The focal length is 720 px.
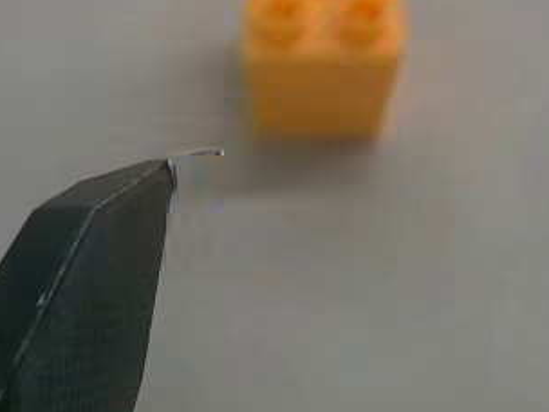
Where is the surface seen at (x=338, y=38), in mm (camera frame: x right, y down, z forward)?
(13, -35, 144)

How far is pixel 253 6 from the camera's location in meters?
0.146

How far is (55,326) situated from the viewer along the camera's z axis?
6.6 cm

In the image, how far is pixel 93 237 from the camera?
0.073 metres

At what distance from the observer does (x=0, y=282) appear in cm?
6.7

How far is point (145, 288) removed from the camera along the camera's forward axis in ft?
0.298

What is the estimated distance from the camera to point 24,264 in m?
0.068

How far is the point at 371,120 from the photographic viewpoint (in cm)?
16.1

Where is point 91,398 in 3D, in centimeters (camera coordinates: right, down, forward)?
(-1.7, 1.8, 7.3)

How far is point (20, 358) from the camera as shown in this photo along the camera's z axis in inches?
2.42

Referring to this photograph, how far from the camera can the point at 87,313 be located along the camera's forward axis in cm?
7.2
